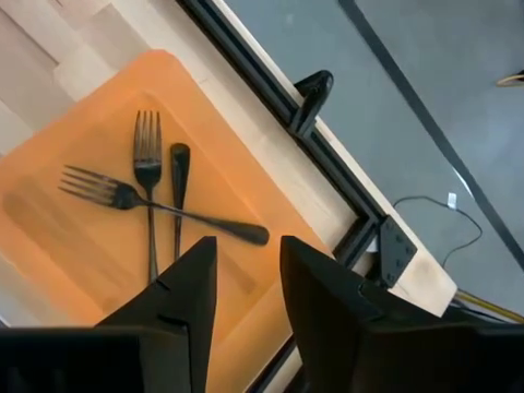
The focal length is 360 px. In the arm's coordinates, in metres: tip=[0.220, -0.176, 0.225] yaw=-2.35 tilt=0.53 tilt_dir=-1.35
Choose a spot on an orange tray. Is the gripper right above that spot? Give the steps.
Orange tray: pixel (40, 186)
Spot straight below the gripper: (159, 232)
Offset right in the picture ≈ -0.101 m
Offset up in the picture ≈ 0.040 m
Picture right, in the arm's axes = (cos(yaw), sin(yaw)) = (cos(-2.35), sin(-2.35)) = (-0.703, -0.711)
Picture up, in the arm's axes = (-sin(yaw), cos(yaw)) = (0.711, -0.703)
Move = offset right × picture right + offset up × picture up = -0.101 × (-0.703, -0.711) + 0.040 × (0.711, -0.703) = (0.099, 0.044) m
Target = tip + move = (0.220, -0.176) + (0.099, 0.044) = (0.319, -0.132) m
Distance to move = √(0.099² + 0.044²) = 0.108 m
Lined up (within 0.02 m)? 0.108 ≥ 0.02, so no
